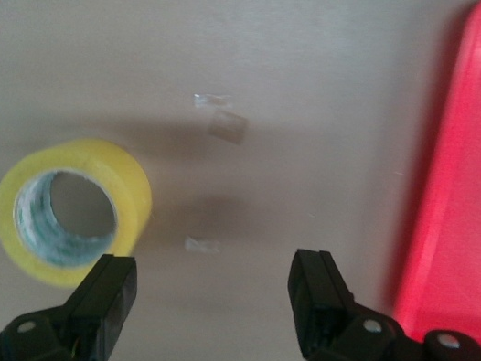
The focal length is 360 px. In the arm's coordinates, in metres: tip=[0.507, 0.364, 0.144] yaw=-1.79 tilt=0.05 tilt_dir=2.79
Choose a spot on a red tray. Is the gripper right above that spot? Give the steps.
Red tray: pixel (464, 283)
Going straight down, the gripper lands at: (225, 187)
Offset right in the picture ≈ 0.222 m
Offset up in the picture ≈ -0.095 m
Picture right, in the arm's axes = (cos(yaw), sin(yaw)) = (cos(-1.79), sin(-1.79)) = (-0.217, -0.976)
Picture up, in the arm's axes = (-sin(yaw), cos(yaw)) = (0.976, -0.217)
Move = offset right × picture right + offset up × picture up = 0.222 × (-0.217, -0.976) + (-0.095) × (0.976, -0.217) = (-0.141, -0.196) m
New position = tip + move = (0.507, 0.364) + (-0.141, -0.196) = (0.366, 0.168) m
Distance to move = √((-0.141)² + (-0.196)²) = 0.241 m
Lined up (within 0.02 m)? 0.241 ≥ 0.02, so no
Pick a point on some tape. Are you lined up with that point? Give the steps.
Tape: pixel (58, 256)
Going straight down, the gripper lands at: (225, 187)
Offset right in the picture ≈ -0.129 m
Offset up in the picture ≈ -0.041 m
Picture right, in the arm's axes = (cos(yaw), sin(yaw)) = (cos(-1.79), sin(-1.79)) = (-0.217, -0.976)
Picture up, in the arm's axes = (-sin(yaw), cos(yaw)) = (0.976, -0.217)
Move = offset right × picture right + offset up × picture up = -0.129 × (-0.217, -0.976) + (-0.041) × (0.976, -0.217) = (-0.012, 0.135) m
New position = tip + move = (0.507, 0.364) + (-0.012, 0.135) = (0.495, 0.499) m
Distance to move = √((-0.012)² + 0.135²) = 0.136 m
Lined up (within 0.02 m)? 0.136 ≥ 0.02, so no
